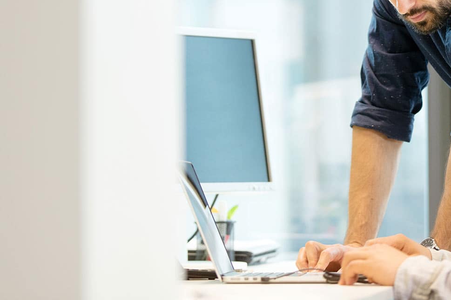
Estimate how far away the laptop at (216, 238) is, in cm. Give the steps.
Endpoints: (181, 162), (327, 282)
Real span ≈ 31.0 cm
Apparent span = √((327 − 181)² + (282 − 162)²) = 189 px
Focal length ≈ 1590 px
Distance = focal length × real span / apparent span = 1590 × 31.0 / 189 = 260.8 cm
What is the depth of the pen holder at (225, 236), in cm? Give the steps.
Endpoints: (231, 220), (231, 261)
Real span ≈ 7.7 cm
Apparent span = 261 − 220 = 41 px
Distance = focal length × real span / apparent span = 1590 × 7.7 / 41 = 298.6 cm
